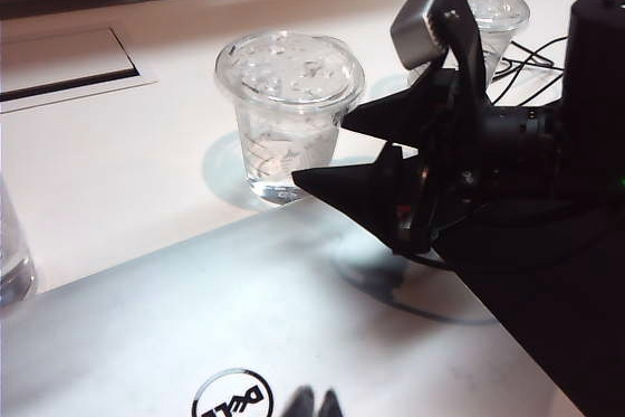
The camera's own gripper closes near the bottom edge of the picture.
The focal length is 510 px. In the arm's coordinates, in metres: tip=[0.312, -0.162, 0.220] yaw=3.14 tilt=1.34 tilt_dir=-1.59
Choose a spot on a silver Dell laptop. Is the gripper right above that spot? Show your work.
Silver Dell laptop: pixel (169, 360)
Spot straight below the gripper: below the image
Gap right in the image ≈ -0.082 m
Gap up in the image ≈ 0.101 m
Image right, in the arm's axes = (cos(yaw), sin(yaw)) = (cos(3.14), sin(3.14)) = (-1.000, 0.002)
Image up, in the arm's axes = (-sin(yaw), cos(yaw)) = (-0.002, -1.000)
Move = gap right × image right + gap up × image up = -0.082 × (-1.000, 0.002) + 0.101 × (-0.002, -1.000) = (0.082, -0.101) m
New position = tip + move = (0.312, -0.162) + (0.082, -0.101) = (0.394, -0.263) m
Length of the move = √(0.082² + (-0.101)²) = 0.130 m
Lined up (within 0.02 m)? 0.130 ≥ 0.02, so no
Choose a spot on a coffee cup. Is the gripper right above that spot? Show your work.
Coffee cup: pixel (288, 115)
Spot straight below the gripper: below the image
Gap right in the image ≈ -0.033 m
Gap up in the image ≈ 0.220 m
Image right, in the arm's axes = (cos(yaw), sin(yaw)) = (cos(3.14), sin(3.14)) = (-1.000, 0.002)
Image up, in the arm's axes = (-sin(yaw), cos(yaw)) = (-0.002, -1.000)
Move = gap right × image right + gap up × image up = -0.033 × (-1.000, 0.002) + 0.220 × (-0.002, -1.000) = (0.033, -0.220) m
New position = tip + move = (0.312, -0.162) + (0.033, -0.220) = (0.345, -0.382) m
Length of the move = √(0.033² + (-0.220)²) = 0.222 m
Lined up (within 0.02 m)? 0.222 ≥ 0.02, so no
